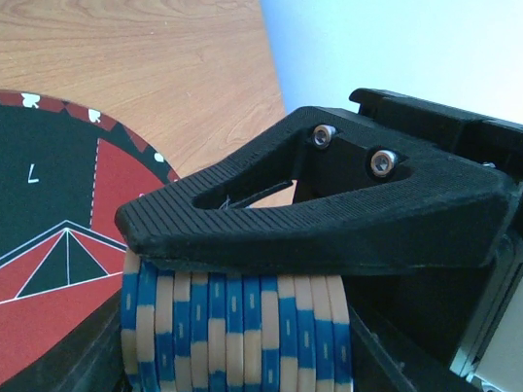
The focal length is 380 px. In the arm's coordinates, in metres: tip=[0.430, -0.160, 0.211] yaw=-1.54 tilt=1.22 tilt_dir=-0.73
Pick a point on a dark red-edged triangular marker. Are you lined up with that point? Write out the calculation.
Dark red-edged triangular marker: at (0, 286)
Going straight down, the gripper lands at: (232, 309)
Error right in the image ≈ 0.061 m, after correcting for the viewing angle (in raw pixels, the point is left of the landing spot)
Error up in the image ≈ 0.008 m
Image right, in the arm's axes = (cos(yaw), sin(yaw)) = (cos(-1.54), sin(-1.54)) = (0.031, -1.000)
Image up, in the arm's axes = (-sin(yaw), cos(yaw)) = (1.000, 0.031)
Move = error right · image right + error up · image up = 0.061 · (0.031, -1.000) + 0.008 · (1.000, 0.031) = (0.010, -0.061) m
Goal = tip + move = (0.430, -0.160) + (0.010, -0.061) = (0.440, -0.221) m
Distance to move = √(0.010² + (-0.061)²) = 0.062 m
Lined up (within 0.02 m)? 0.062 ≥ 0.02, so no
